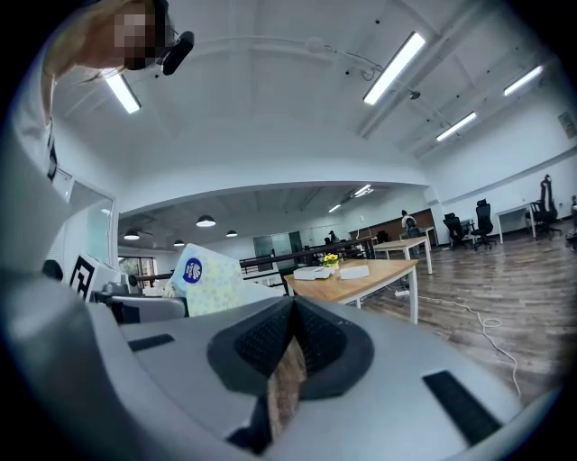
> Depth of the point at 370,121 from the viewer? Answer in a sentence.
The distance between the lens and the point at 370,121 is 93.6 in.
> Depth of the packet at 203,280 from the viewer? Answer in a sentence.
The distance between the lens and the packet at 203,280 is 5.1 in.
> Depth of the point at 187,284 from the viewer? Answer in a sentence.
The distance between the lens and the point at 187,284 is 4.8 in.
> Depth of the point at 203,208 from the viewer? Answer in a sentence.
The distance between the lens and the point at 203,208 is 205.3 in.
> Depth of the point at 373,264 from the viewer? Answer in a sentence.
The distance between the lens and the point at 373,264 is 48.4 in.
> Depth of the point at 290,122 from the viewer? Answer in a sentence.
The distance between the lens and the point at 290,122 is 96.3 in.
